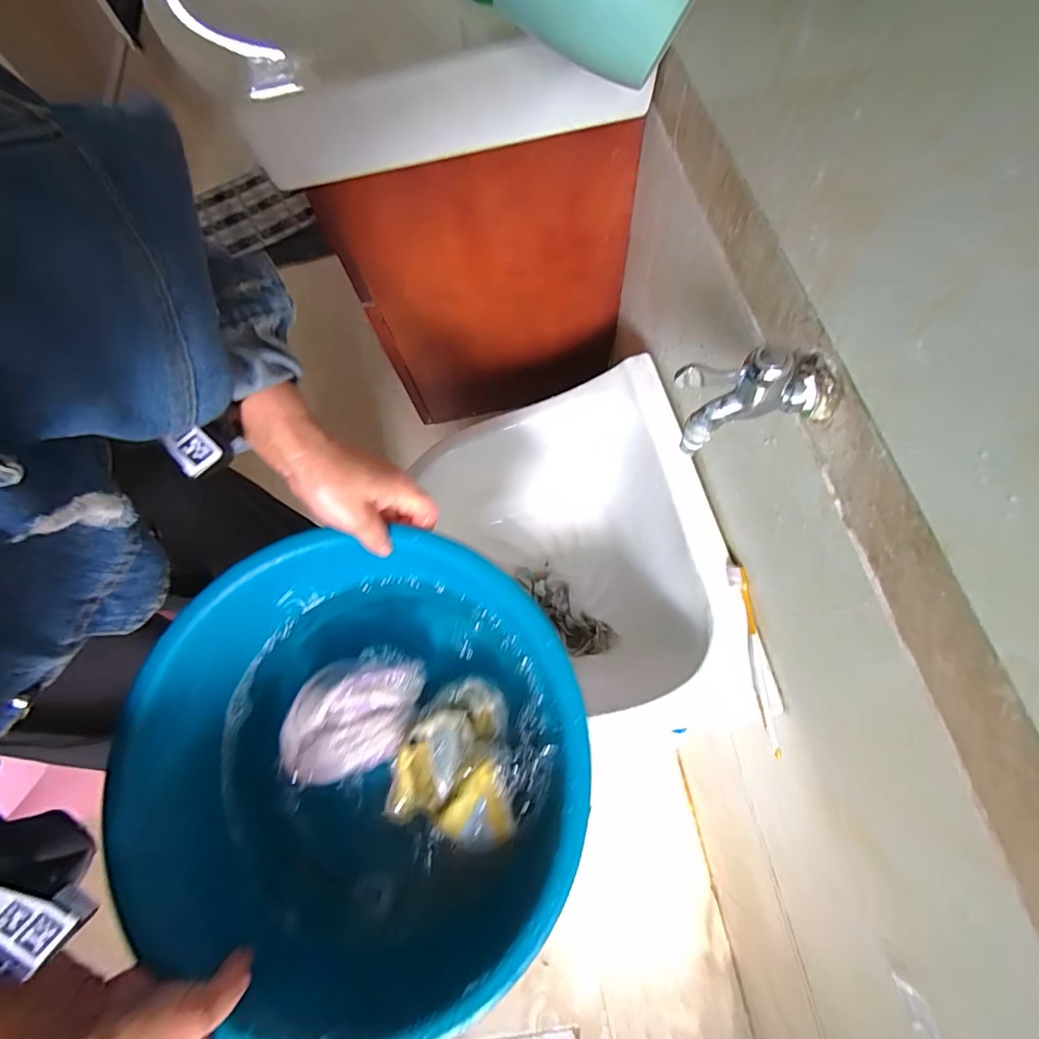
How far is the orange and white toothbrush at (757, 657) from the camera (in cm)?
46.4
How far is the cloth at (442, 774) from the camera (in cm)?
40.4
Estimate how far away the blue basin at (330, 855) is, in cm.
38.8
